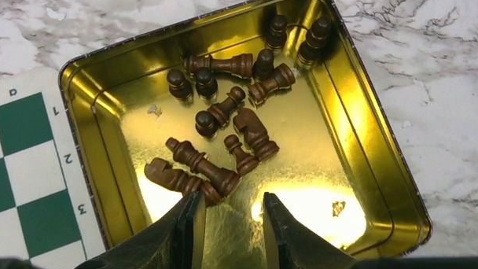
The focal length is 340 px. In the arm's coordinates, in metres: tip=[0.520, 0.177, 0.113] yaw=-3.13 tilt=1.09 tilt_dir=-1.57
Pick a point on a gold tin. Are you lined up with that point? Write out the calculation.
Gold tin: at (336, 173)
Where the gripper would land, going straight down: (235, 210)
Offset right in the image ≈ 0.071 m
Offset up in the image ≈ 0.025 m
Image right, in the arm's axes = (cos(yaw), sin(yaw)) = (cos(-3.13), sin(-3.13)) = (-1.000, -0.012)
Image up, in the arm's axes = (-sin(yaw), cos(yaw)) = (0.012, -1.000)
Move = offset right × image right + offset up × image up = 0.071 × (-1.000, -0.012) + 0.025 × (0.012, -1.000) = (-0.071, -0.026) m
Goal = tip + move = (0.520, 0.177) + (-0.071, -0.026) = (0.449, 0.151) m
Length of the move = √((-0.071)² + (-0.026)²) = 0.076 m
Lined up (within 0.02 m)? 0.076 ≥ 0.02, so no
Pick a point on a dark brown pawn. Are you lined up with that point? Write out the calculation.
Dark brown pawn: at (222, 178)
Where the gripper would land, going straight down: (235, 210)
Offset right in the image ≈ -0.008 m
Offset up in the image ≈ 0.020 m
Image right, in the arm's axes = (cos(yaw), sin(yaw)) = (cos(-3.13), sin(-3.13)) = (-1.000, -0.012)
Image up, in the arm's axes = (-sin(yaw), cos(yaw)) = (0.012, -1.000)
Move = offset right × image right + offset up × image up = -0.008 × (-1.000, -0.012) + 0.020 × (0.012, -1.000) = (0.008, -0.020) m
Goal = tip + move = (0.520, 0.177) + (0.008, -0.020) = (0.528, 0.157) m
Length of the move = √(0.008² + (-0.020)²) = 0.022 m
Lined up (within 0.02 m)? 0.022 ≥ 0.02, so no
